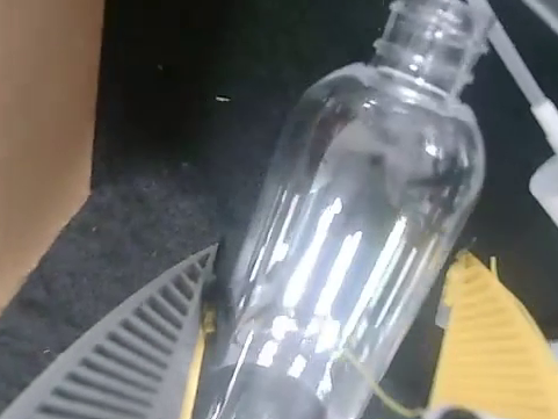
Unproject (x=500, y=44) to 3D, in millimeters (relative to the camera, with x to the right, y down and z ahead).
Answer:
(54, -40, 128)

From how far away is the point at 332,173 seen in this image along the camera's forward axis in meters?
0.101

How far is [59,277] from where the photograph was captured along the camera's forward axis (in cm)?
16.4

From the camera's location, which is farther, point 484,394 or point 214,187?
point 214,187

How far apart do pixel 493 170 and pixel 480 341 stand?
0.190ft

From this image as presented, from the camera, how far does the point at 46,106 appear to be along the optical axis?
0.108 metres

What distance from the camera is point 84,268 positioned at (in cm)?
16.2

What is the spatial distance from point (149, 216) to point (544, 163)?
11.0cm

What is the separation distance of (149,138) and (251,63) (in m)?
0.036

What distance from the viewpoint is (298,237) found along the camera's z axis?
4.14 inches

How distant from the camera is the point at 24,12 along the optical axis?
0.290 ft

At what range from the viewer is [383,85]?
0.323 ft

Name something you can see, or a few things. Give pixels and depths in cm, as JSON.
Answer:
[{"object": "uncapped bottle", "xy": [372, 171], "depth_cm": 9.9}]

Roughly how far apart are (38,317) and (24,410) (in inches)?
3.87

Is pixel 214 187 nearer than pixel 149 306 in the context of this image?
No

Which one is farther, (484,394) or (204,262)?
(204,262)

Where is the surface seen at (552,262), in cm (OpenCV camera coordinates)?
(7.6, 1.5, 14.8)

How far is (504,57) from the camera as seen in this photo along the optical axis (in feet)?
0.425
